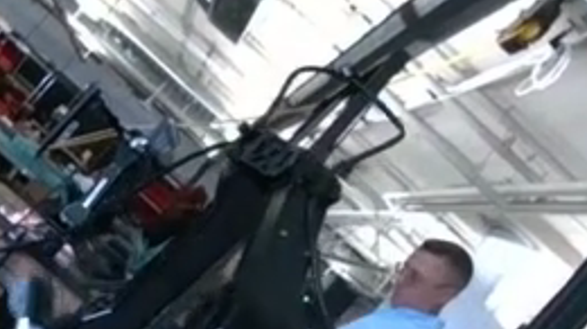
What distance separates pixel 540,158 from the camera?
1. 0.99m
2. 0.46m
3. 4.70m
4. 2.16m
3.
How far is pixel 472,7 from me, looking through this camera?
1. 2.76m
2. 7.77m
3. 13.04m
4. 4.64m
1.
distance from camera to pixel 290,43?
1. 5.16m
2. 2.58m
1.
